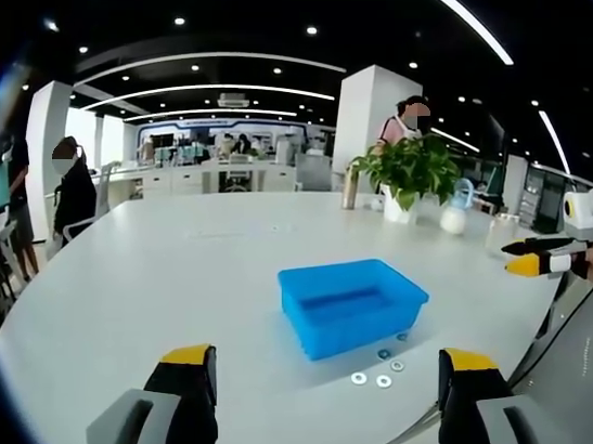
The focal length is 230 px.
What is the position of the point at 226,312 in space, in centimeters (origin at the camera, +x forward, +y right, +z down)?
(29.3, -10.2, 12.4)

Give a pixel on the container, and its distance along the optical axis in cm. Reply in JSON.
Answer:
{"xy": [351, 304], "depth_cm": 31.6}

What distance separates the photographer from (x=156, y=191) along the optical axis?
90.90 inches

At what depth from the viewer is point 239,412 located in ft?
0.497

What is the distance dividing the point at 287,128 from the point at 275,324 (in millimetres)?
5461

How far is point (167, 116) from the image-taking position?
4772mm

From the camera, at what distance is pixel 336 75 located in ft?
11.386

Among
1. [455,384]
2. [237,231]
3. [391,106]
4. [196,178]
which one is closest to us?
[455,384]

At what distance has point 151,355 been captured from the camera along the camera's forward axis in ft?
0.643

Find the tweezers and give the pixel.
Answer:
(409,432)

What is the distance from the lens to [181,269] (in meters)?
0.394

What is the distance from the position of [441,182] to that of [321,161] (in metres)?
2.160

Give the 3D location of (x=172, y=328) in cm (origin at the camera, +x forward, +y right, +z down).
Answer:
(24.7, -16.9, 13.4)

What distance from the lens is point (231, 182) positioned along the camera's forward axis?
154.54 inches

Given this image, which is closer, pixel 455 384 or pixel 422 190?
pixel 455 384

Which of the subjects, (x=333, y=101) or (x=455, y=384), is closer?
(x=455, y=384)

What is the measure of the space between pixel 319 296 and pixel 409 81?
355.5cm

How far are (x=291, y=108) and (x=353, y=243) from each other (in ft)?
17.209

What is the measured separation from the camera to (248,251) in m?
0.487
